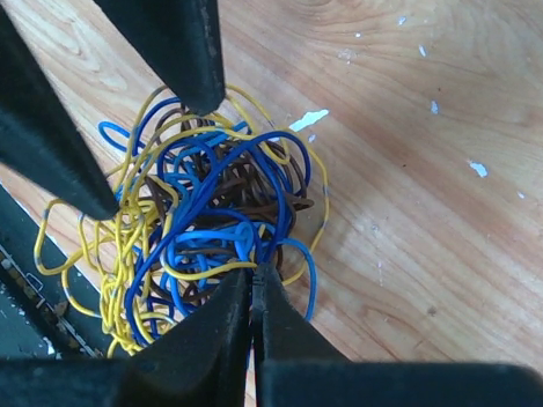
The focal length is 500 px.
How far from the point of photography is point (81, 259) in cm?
23.2

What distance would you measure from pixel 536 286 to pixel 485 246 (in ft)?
0.064

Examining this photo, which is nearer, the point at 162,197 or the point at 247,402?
the point at 247,402

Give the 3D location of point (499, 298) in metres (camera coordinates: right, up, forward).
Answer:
(0.074, -0.031, 0.161)

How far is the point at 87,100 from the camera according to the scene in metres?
0.238

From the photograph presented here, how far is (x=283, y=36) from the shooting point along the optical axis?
19.9cm

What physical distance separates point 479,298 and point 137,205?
0.374 feet

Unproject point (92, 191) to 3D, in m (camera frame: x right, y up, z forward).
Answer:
(-0.040, 0.003, 0.110)

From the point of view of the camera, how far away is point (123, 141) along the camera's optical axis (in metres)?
0.228

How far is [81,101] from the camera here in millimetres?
239

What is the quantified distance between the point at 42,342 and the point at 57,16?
0.529 feet

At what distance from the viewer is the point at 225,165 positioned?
14.6 centimetres

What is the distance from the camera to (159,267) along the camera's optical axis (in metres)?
0.143

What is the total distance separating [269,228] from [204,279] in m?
0.027

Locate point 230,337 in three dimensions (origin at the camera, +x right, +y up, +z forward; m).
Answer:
(-0.007, -0.024, 0.089)

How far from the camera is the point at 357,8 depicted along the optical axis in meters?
0.188

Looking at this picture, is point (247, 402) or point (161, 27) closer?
point (247, 402)

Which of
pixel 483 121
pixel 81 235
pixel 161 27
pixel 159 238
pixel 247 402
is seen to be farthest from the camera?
pixel 81 235

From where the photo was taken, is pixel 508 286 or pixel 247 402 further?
pixel 508 286

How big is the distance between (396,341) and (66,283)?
0.164m

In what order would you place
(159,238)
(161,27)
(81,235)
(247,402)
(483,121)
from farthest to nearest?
(81,235)
(483,121)
(159,238)
(161,27)
(247,402)

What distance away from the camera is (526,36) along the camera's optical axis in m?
0.164
